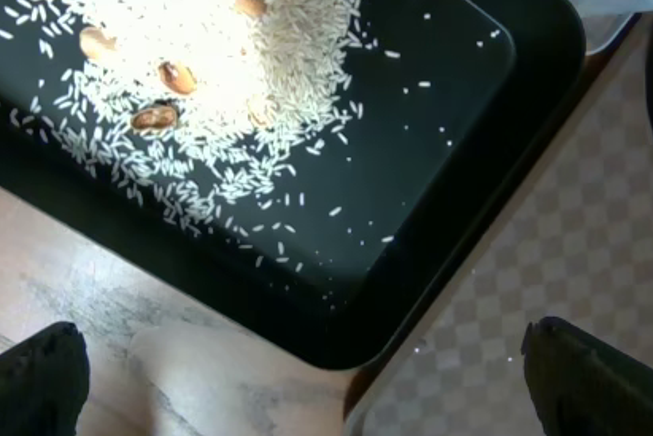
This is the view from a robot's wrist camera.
**Question:** How far forward must the end effector still travel before its fingertips draw level with the black tray at <501, 83>?
A. 17 cm
B. 35 cm
**Answer:** A.

**Question:** Quick one: lateral offset from the jaws to the black tray at <501, 83>?
A. right by 10 cm
B. left by 10 cm
**Answer:** A.

